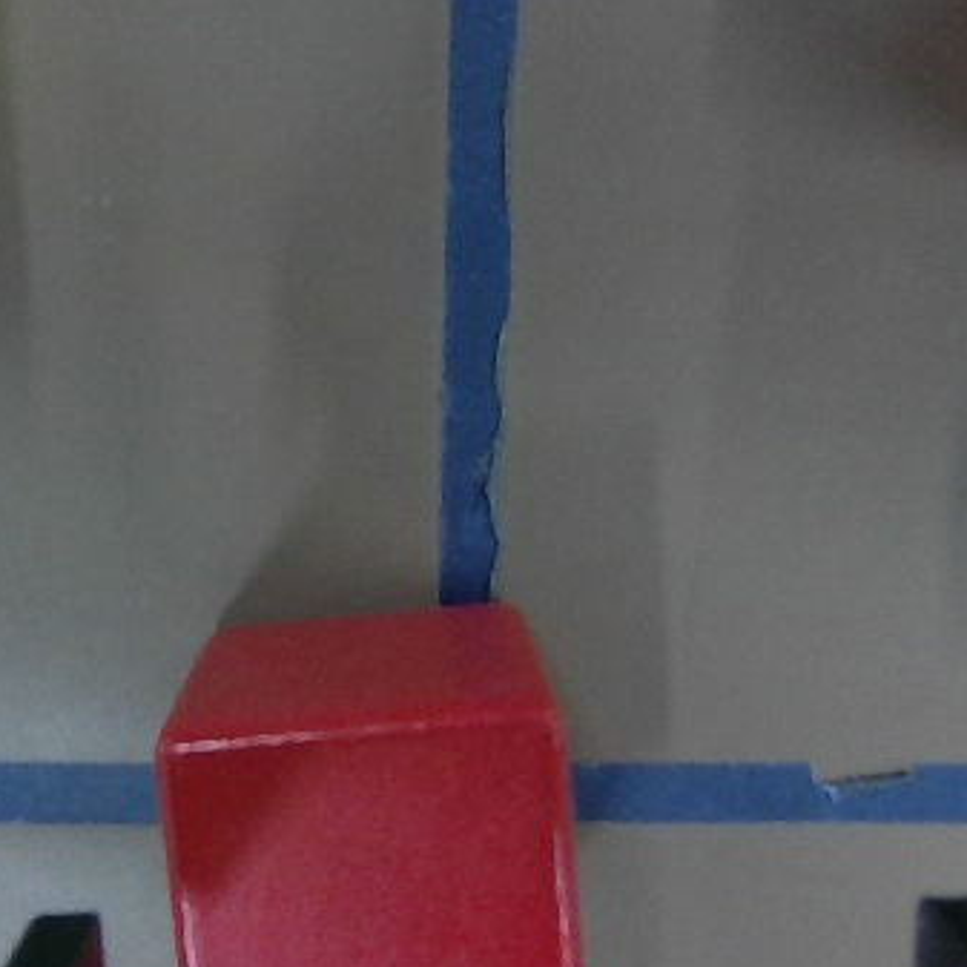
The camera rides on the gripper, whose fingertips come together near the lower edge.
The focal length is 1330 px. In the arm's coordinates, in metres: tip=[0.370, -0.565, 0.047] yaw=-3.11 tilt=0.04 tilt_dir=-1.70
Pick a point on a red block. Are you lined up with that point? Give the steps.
Red block: pixel (368, 804)
Spot straight below the gripper: (498, 925)
Error right in the picture ≈ -0.016 m
Error up in the picture ≈ 0.015 m
Picture right, in the arm's axes = (cos(yaw), sin(yaw)) = (cos(-3.11), sin(-3.11)) = (-1.000, -0.032)
Picture up, in the arm's axes = (-sin(yaw), cos(yaw)) = (0.032, -1.000)
Move = error right × picture right + error up × picture up = -0.016 × (-1.000, -0.032) + 0.015 × (0.032, -1.000) = (0.016, -0.014) m
Target = tip + move = (0.370, -0.565) + (0.016, -0.014) = (0.386, -0.579) m
Length of the move = √(0.016² + (-0.014)²) = 0.021 m
Lined up (within 0.02 m)? 0.021 ≥ 0.02, so no
